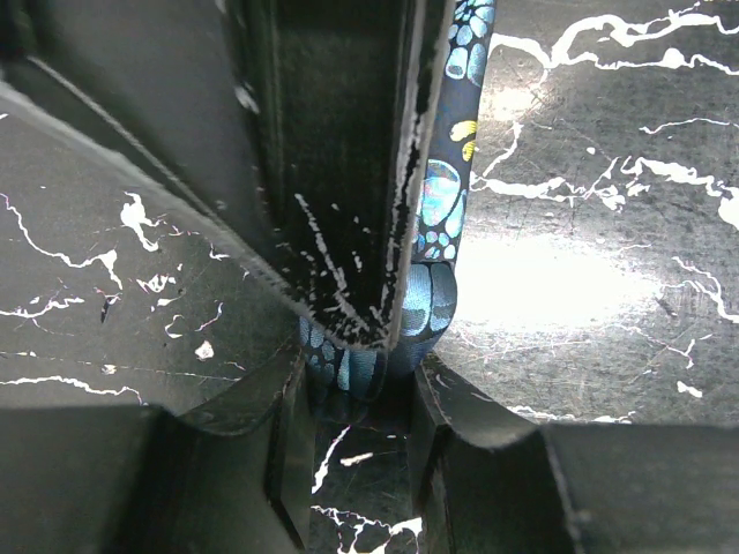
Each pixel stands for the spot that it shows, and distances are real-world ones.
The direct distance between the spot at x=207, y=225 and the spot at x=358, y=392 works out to 56 mm.
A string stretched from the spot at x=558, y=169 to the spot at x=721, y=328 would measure 76 mm.
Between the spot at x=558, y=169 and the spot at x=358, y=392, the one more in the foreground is the spot at x=358, y=392.
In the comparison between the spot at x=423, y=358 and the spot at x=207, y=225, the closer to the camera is the spot at x=207, y=225.
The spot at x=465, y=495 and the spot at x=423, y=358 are 57 mm apart.
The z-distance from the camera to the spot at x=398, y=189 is 71 mm.
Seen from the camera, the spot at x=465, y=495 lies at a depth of 55 mm.
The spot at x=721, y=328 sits 150 mm from the camera.
